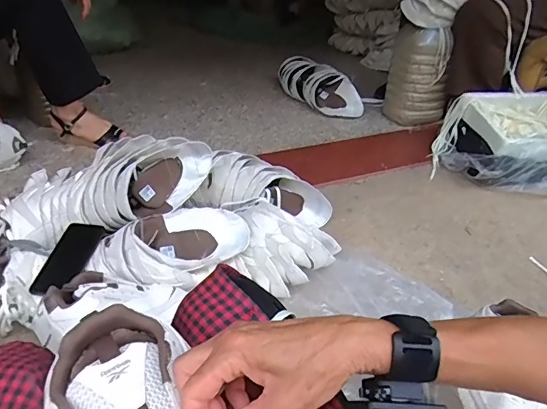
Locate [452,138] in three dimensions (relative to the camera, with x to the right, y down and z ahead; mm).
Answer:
(545, -203, 1360)

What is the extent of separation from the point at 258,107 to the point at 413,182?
2.080 feet

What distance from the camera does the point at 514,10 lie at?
4.149 feet

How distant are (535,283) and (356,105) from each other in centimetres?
82.0

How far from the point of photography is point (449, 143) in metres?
1.360

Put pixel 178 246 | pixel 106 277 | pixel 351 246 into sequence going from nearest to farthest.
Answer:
pixel 106 277 < pixel 178 246 < pixel 351 246

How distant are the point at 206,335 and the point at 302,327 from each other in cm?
12.3

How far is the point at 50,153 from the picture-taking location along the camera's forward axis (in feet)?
4.182

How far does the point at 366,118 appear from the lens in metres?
1.580

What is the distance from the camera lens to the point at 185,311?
16.71 inches

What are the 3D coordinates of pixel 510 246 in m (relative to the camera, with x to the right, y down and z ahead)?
(0.607, 0.107, 1.142)

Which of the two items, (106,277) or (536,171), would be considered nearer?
(106,277)

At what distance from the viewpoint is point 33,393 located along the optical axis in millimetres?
334

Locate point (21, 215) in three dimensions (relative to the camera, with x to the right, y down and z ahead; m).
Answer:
(-0.482, 0.022, 0.850)

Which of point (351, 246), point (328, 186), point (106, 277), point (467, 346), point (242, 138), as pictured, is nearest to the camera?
point (467, 346)

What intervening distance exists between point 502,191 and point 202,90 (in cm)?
109.7

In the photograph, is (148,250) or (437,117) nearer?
(148,250)

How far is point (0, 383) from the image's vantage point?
337 millimetres

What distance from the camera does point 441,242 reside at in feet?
3.720

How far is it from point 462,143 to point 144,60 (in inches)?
55.46

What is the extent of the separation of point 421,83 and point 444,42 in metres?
0.141

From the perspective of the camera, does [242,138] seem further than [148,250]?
Yes

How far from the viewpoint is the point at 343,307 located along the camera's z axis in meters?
0.932
